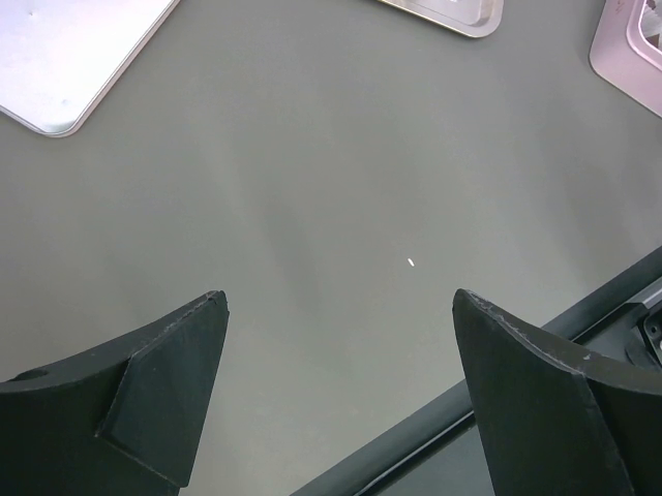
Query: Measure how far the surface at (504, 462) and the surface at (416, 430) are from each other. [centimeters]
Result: 27.5
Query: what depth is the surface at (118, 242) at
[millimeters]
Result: 303
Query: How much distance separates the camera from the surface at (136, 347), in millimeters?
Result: 91
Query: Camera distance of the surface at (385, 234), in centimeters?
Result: 36.2
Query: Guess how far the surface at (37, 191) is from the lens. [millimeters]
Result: 292
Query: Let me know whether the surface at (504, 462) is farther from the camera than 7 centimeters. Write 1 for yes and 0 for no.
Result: 1
